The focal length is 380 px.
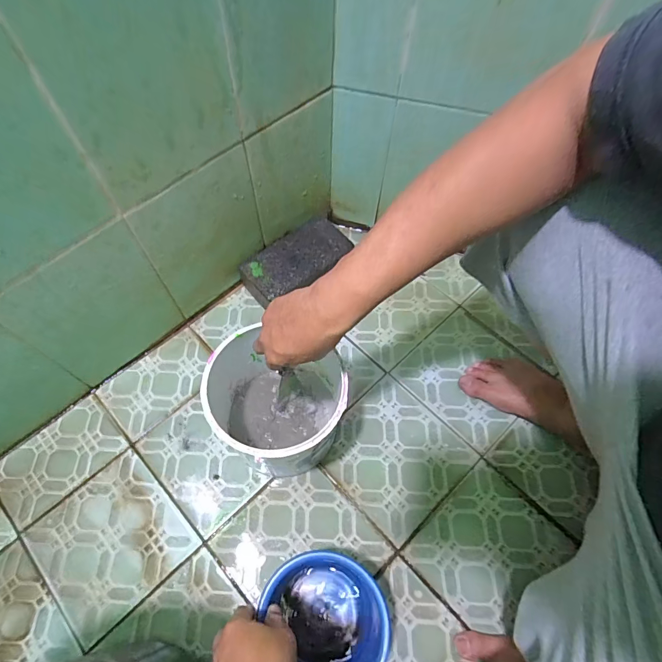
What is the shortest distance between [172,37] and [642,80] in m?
0.421

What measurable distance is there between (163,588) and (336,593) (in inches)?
9.67

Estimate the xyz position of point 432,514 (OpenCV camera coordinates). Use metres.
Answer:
(0.151, 0.282, 0.573)

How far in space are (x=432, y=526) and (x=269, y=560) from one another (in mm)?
247

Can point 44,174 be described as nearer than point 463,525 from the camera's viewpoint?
Yes

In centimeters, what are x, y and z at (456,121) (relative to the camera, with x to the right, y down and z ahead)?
(18.1, -30.6, 61.9)

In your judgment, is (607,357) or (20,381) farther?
(20,381)

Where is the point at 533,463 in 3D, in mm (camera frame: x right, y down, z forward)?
(320, 216, 623)

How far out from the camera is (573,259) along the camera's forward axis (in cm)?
36.0

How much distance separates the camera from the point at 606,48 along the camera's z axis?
267mm

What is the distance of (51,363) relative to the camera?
555 mm

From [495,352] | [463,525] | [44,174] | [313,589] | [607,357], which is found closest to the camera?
[607,357]

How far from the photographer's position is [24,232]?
0.420 metres

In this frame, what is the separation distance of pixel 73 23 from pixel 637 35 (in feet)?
1.426

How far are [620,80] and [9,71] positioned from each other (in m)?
0.470

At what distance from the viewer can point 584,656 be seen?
0.896 feet

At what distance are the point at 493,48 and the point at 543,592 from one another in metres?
0.644

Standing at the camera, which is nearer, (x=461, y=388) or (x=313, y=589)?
(x=313, y=589)

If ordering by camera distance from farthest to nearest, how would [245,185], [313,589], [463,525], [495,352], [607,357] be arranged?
[495,352], [245,185], [463,525], [313,589], [607,357]

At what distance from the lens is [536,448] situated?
0.635m

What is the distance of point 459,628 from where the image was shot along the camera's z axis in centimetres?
50.2

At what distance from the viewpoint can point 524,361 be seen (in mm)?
693

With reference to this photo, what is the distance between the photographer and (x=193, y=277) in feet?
2.182
